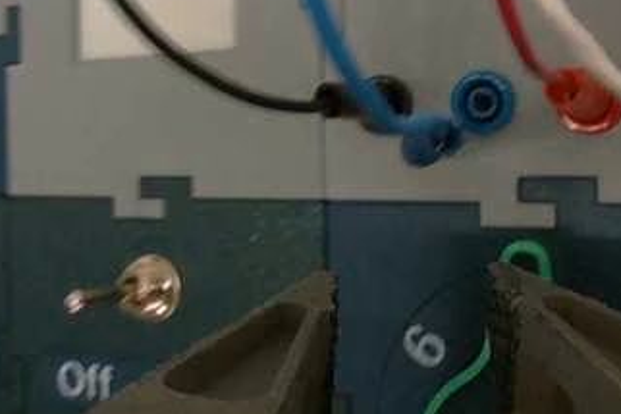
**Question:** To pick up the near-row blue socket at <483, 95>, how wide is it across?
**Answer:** 0.5 inches

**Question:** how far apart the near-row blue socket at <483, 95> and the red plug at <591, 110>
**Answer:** 0.9 inches

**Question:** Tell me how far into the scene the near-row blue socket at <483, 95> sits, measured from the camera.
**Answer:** 6.9 inches

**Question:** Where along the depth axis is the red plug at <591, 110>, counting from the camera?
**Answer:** 6.5 inches

